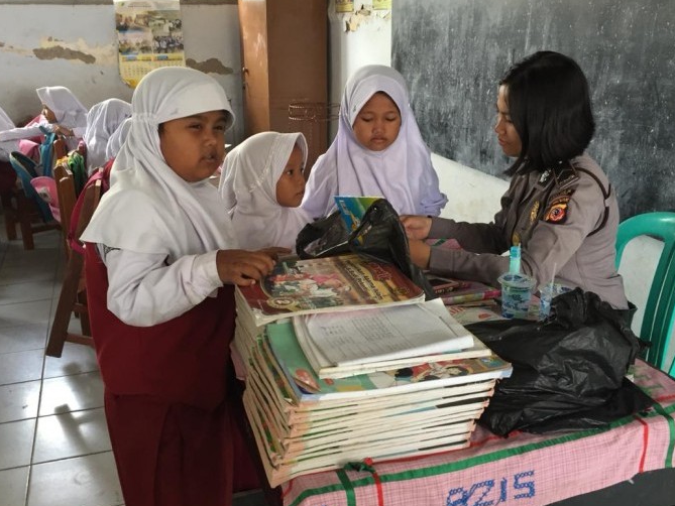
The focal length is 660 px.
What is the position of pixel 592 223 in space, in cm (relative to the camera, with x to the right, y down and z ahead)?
(59, -7, 154)

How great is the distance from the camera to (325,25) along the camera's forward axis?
196 inches

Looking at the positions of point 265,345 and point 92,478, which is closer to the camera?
point 265,345

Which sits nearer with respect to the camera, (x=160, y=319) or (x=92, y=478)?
(x=160, y=319)

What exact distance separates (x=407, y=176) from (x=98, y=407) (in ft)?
4.94

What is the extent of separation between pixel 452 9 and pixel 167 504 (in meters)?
2.62

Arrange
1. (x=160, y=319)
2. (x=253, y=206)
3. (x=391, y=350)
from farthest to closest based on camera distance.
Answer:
(x=253, y=206), (x=160, y=319), (x=391, y=350)

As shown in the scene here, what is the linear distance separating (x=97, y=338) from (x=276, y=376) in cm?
72

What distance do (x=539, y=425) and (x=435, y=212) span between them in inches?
59.3

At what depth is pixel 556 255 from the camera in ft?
4.93

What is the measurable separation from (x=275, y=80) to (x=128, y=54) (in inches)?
58.9

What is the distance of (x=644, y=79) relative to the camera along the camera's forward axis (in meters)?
1.98

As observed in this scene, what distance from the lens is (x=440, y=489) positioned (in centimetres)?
96

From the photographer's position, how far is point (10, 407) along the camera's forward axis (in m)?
2.61

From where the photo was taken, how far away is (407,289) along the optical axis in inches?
44.6

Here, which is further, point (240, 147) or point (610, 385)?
point (240, 147)

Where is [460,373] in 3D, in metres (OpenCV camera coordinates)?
(0.18, 0.17, 0.94)

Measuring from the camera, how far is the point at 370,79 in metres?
2.18

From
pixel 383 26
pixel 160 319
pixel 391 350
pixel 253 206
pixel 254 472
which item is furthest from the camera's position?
pixel 383 26

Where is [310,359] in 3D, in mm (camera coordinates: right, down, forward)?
(-39, 151, 934)

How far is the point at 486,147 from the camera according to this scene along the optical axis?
299 cm

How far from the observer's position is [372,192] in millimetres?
2332

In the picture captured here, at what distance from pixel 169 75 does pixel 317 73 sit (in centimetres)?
371
